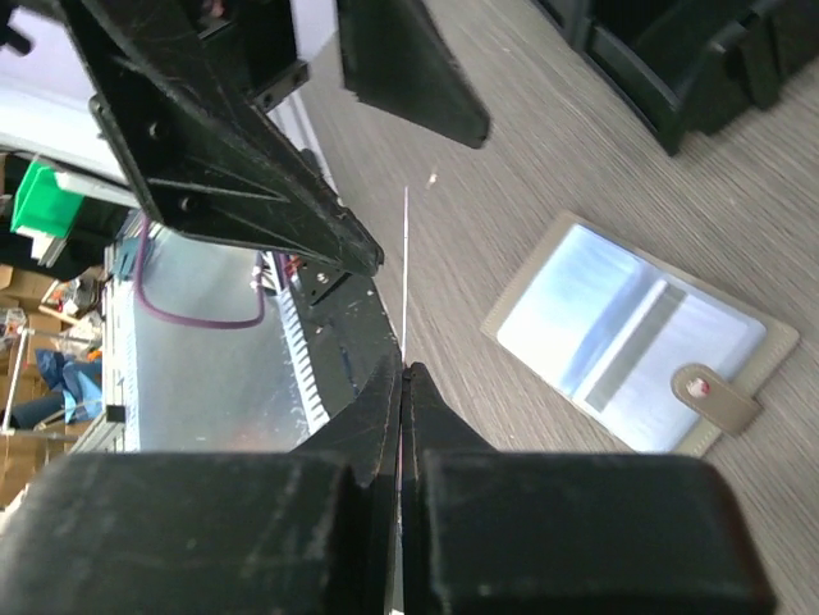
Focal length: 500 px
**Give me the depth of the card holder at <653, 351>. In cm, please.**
approximately 29cm

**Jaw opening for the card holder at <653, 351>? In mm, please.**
approximately 102mm

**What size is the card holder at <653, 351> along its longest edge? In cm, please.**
approximately 16cm

